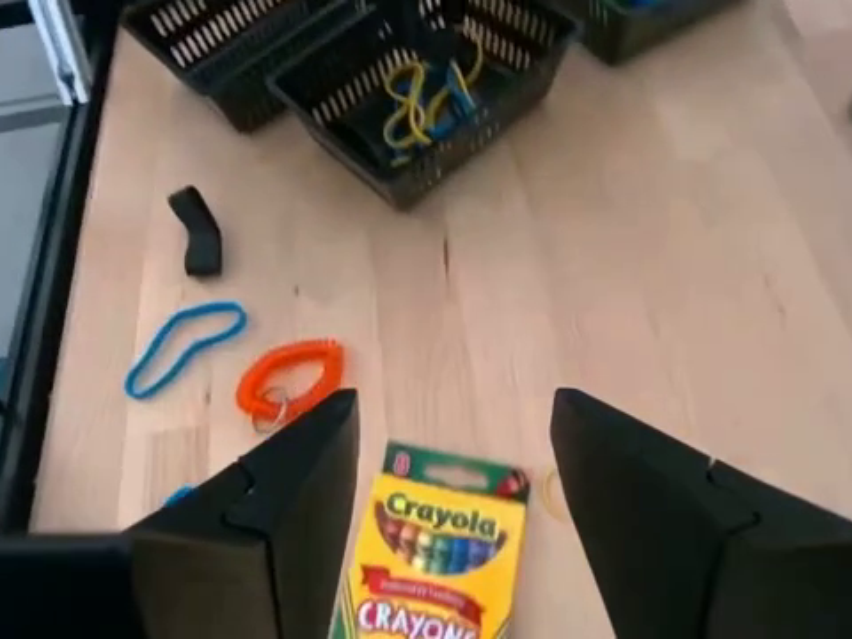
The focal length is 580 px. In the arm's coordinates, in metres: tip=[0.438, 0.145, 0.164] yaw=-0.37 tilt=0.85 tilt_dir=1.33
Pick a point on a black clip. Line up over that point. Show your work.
Black clip: pixel (199, 231)
Where the gripper would land: (488, 531)
Offset right in the image ≈ -0.161 m
Offset up in the image ≈ 0.171 m
Image right, in the arm's axes = (cos(yaw), sin(yaw)) = (cos(-0.37), sin(-0.37)) = (0.932, -0.362)
Image up, in the arm's axes = (-sin(yaw), cos(yaw)) = (0.362, 0.932)
Move = offset right × image right + offset up × image up = -0.161 × (0.932, -0.362) + 0.171 × (0.362, 0.932) = (-0.088, 0.218) m
New position = tip + move = (0.438, 0.145) + (-0.088, 0.218) = (0.350, 0.363) m
Length of the move = √((-0.088)² + 0.218²) = 0.235 m
Lined up already (within 0.02 m)? 0.235 ≥ 0.02, so no
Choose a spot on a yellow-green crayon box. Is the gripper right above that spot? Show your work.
Yellow-green crayon box: pixel (439, 551)
Where the gripper would land: (488, 531)
Offset right in the image ≈ -0.021 m
Offset up in the image ≈ -0.008 m
Image right, in the arm's axes = (cos(yaw), sin(yaw)) = (cos(-0.37), sin(-0.37)) = (0.932, -0.362)
Image up, in the arm's axes = (-sin(yaw), cos(yaw)) = (0.362, 0.932)
Move = offset right × image right + offset up × image up = -0.021 × (0.932, -0.362) + (-0.008) × (0.362, 0.932) = (-0.022, 0.000) m
New position = tip + move = (0.438, 0.145) + (-0.022, 0.000) = (0.416, 0.145) m
Length of the move = √((-0.022)² + 0.000²) = 0.022 m
Lined up (within 0.02 m)? 0.022 ≥ 0.02, so no
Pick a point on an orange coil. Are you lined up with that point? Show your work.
Orange coil: pixel (288, 377)
Where the gripper would land: (488, 531)
Offset right in the image ≈ -0.101 m
Offset up in the image ≈ 0.081 m
Image right, in the arm's axes = (cos(yaw), sin(yaw)) = (cos(-0.37), sin(-0.37)) = (0.932, -0.362)
Image up, in the arm's axes = (-sin(yaw), cos(yaw)) = (0.362, 0.932)
Move = offset right × image right + offset up × image up = -0.101 × (0.932, -0.362) + 0.081 × (0.362, 0.932) = (-0.065, 0.112) m
New position = tip + move = (0.438, 0.145) + (-0.065, 0.112) = (0.373, 0.257) m
Length of the move = √((-0.065)² + 0.112²) = 0.129 m
Lined up (within 0.02 m)? 0.129 ≥ 0.02, so no
